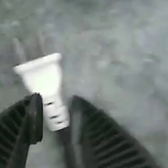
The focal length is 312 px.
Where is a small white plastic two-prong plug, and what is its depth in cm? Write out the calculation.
Position in the image: (41, 76)
Endpoints: (36, 59), (60, 129)
Span in pixels = sqrt((60 - 36)^2 + (129 - 59)^2) = 74 px
Real span: about 3.9 cm
Distance from the camera = focal length * real span / span in pixels = 312 * 3.9 / 74 = 16.4 cm
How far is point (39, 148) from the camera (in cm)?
16.6
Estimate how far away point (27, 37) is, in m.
0.170
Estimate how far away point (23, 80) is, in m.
0.166
